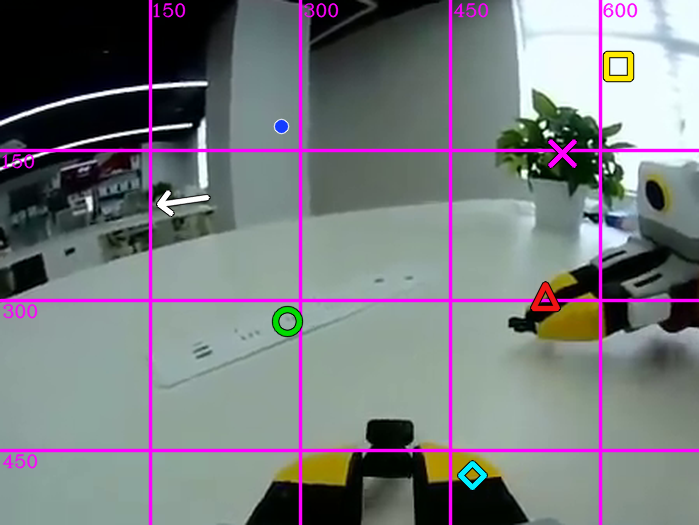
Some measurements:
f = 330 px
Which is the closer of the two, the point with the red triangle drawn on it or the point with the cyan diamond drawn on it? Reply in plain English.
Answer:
The nearer one is the point with the cyan diamond drawn on it.
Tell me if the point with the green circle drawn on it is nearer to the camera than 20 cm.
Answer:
Nope
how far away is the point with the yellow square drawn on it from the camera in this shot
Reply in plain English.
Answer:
134.7 cm from the camera.
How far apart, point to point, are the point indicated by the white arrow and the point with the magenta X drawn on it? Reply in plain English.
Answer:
approx 429.9 cm
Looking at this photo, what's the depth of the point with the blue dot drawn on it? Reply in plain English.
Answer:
Its depth is about 248.8 cm.
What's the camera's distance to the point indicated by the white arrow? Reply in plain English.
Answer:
I'd say 372.1 cm.
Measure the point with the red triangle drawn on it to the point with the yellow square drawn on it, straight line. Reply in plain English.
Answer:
Just about 239.9 cm.
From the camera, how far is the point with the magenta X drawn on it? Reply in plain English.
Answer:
61.8 cm from the camera.
